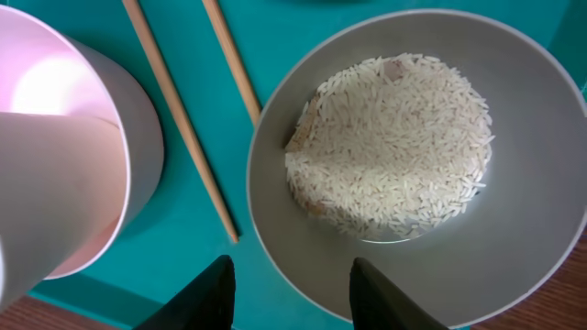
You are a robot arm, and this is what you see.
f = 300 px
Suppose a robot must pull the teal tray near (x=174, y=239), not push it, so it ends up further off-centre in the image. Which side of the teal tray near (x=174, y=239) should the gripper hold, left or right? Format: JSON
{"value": "left"}
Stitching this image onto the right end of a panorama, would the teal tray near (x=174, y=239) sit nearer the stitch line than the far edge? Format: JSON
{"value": "yes"}
